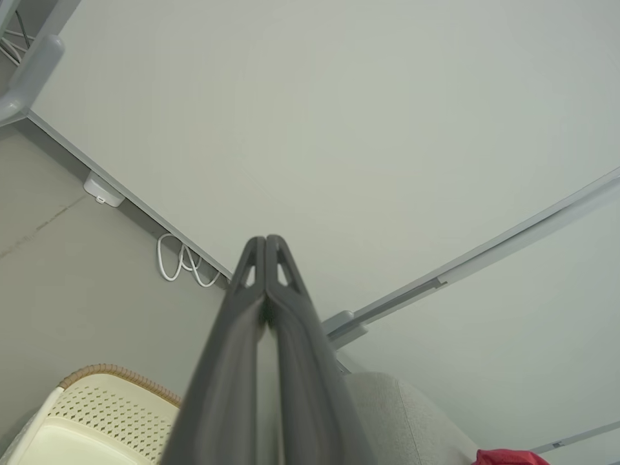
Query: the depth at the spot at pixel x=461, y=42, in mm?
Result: Its depth is about 583 millimeters.
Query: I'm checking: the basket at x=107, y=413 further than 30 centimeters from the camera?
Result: yep
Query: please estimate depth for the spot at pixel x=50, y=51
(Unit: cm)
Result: Close to 52.5 centimeters.
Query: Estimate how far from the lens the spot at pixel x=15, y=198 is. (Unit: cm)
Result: The camera is 54.1 centimeters from the spot at pixel x=15, y=198.
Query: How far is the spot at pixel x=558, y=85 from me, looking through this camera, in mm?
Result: That's 636 millimeters.
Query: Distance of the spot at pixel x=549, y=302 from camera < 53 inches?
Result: yep
